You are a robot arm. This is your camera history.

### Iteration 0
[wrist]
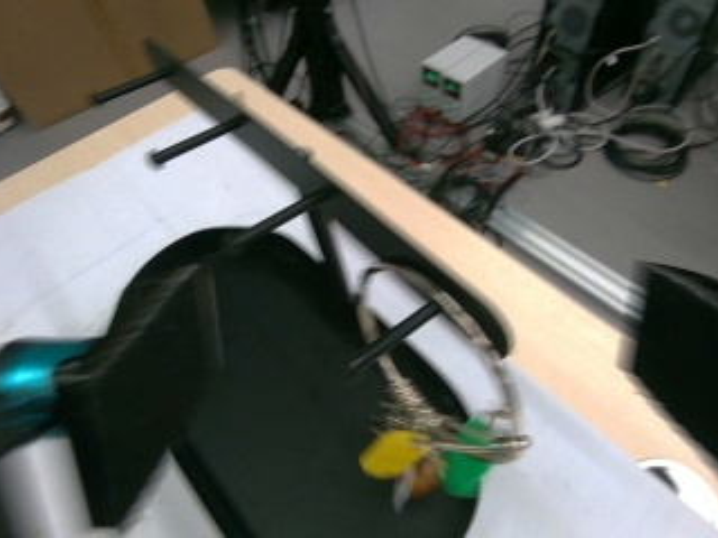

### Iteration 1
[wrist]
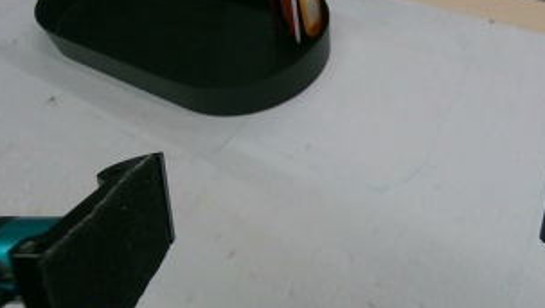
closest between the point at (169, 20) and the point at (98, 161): the point at (98, 161)
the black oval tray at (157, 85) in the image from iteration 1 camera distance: 31.1 centimeters
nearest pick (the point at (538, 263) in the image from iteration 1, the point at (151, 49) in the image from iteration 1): the point at (538, 263) in the image from iteration 1
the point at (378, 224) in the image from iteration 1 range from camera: 23.0 centimeters
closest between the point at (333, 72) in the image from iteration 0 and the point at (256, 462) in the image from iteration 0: the point at (256, 462) in the image from iteration 0
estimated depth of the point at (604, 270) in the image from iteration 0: 111.4 centimeters
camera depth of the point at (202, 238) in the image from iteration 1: 24.5 centimeters
